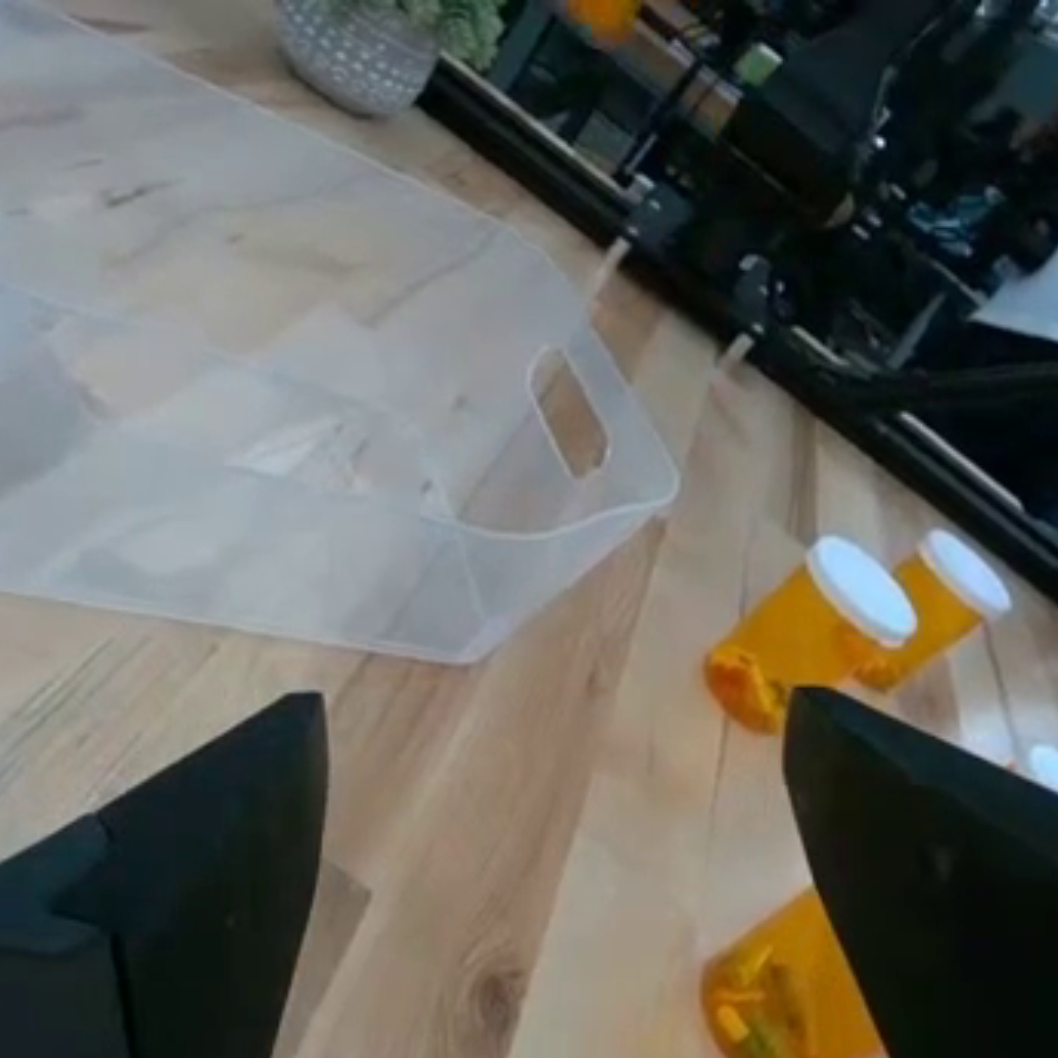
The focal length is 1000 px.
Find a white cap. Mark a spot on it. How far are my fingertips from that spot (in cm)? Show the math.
Where the fingertips would meet: at (568, 734), depth ≈ 11.0 cm
White cap: at (854, 581), depth ≈ 34.3 cm
Ahead = object depth - fingertip depth = 34.3 - 11.0 = 23.3 cm
Right of the fingertips ≈ 12.0 cm
Down from the fingertips ≈ -1.2 cm
Distance = √(ahead² + right² + down²) = √(23.3² + 12.0² + (-1.2)²) = 26.2 cm
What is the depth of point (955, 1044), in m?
0.07
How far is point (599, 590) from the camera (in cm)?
37.9
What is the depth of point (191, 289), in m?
0.36
